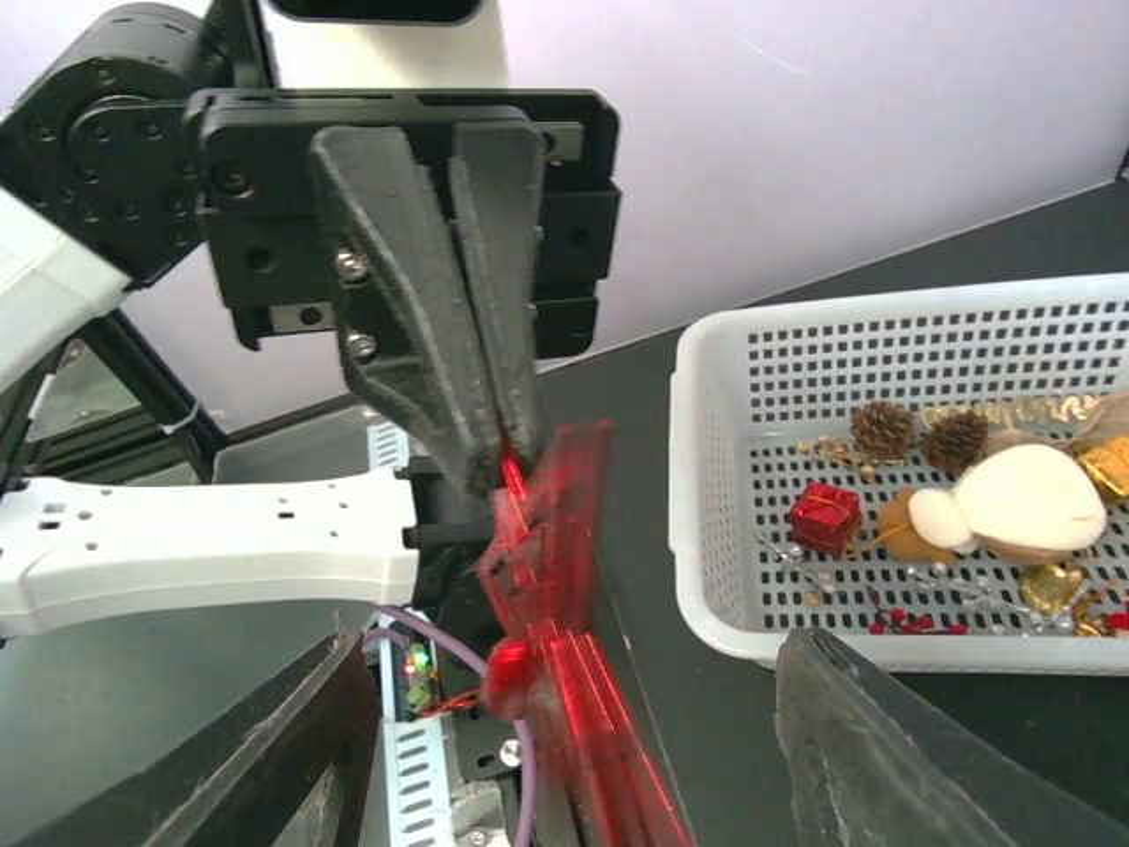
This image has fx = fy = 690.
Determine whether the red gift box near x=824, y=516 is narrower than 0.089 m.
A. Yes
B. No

A. Yes

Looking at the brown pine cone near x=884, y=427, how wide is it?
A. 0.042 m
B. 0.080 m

A. 0.042 m

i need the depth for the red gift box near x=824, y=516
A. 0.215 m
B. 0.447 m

B. 0.447 m

